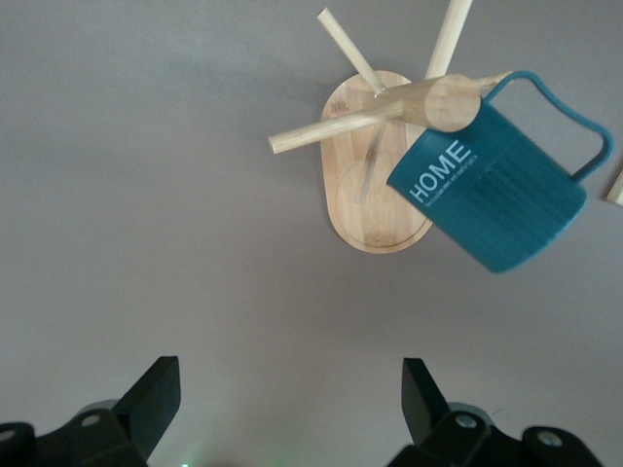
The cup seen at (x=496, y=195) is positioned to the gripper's right.
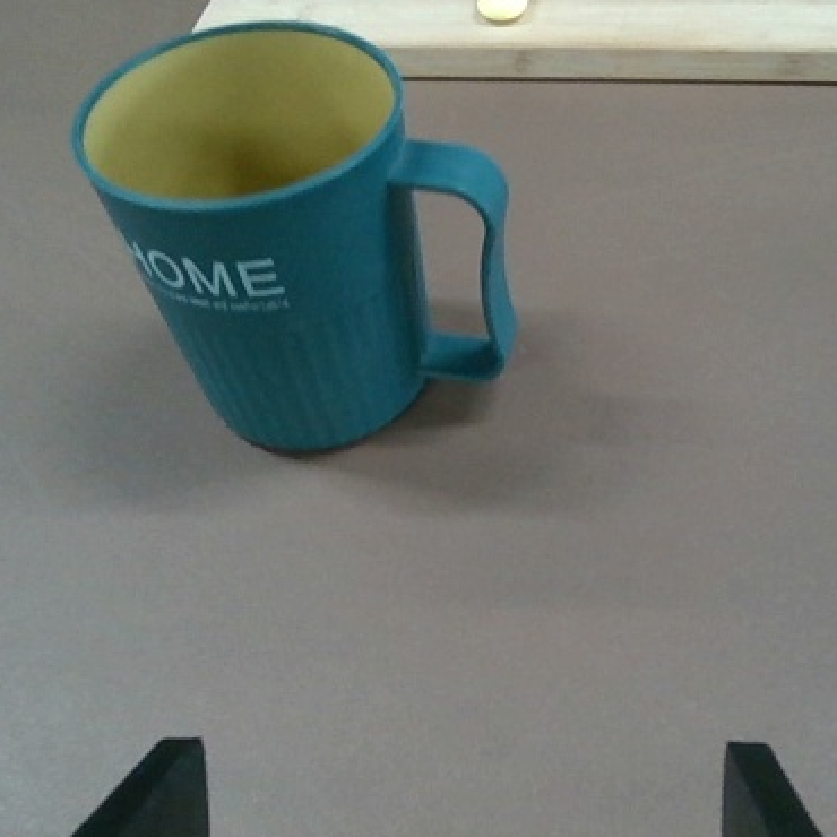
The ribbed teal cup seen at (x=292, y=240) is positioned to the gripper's left.
